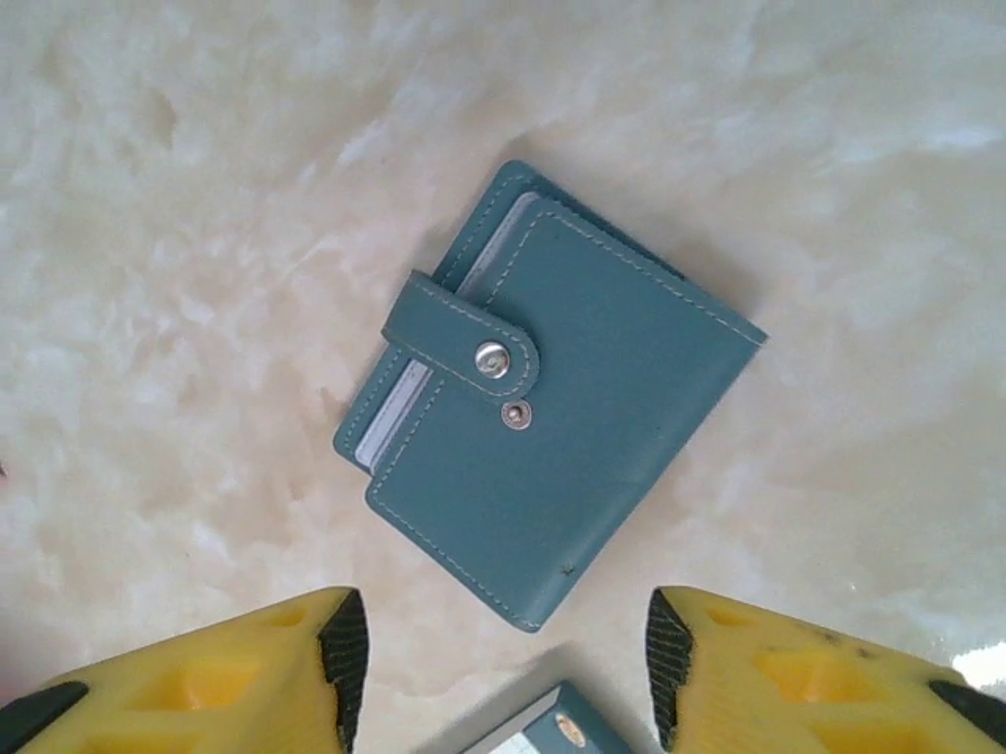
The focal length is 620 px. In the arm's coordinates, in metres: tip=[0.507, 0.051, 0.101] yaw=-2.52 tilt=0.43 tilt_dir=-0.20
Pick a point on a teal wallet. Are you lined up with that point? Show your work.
Teal wallet: pixel (550, 368)
Going straight down, the gripper lands at: (589, 478)
Gap right in the picture ~ -0.010 m
Gap up in the picture ~ 0.029 m
Picture right, in the arm's axes = (cos(yaw), sin(yaw)) = (cos(-2.52), sin(-2.52)) = (-0.813, -0.582)
Picture up, in the arm's axes = (-sin(yaw), cos(yaw)) = (0.582, -0.813)
Move = gap right * picture right + gap up * picture up = -0.010 * (-0.813, -0.582) + 0.029 * (0.582, -0.813) = (0.025, -0.018) m
Target = tip + move = (0.507, 0.051) + (0.025, -0.018) = (0.532, 0.033) m
Distance to move = sqrt(0.025**2 + (-0.018)**2) = 0.031 m
Lined up (within 0.02 m)? 0.031 >= 0.02, so no
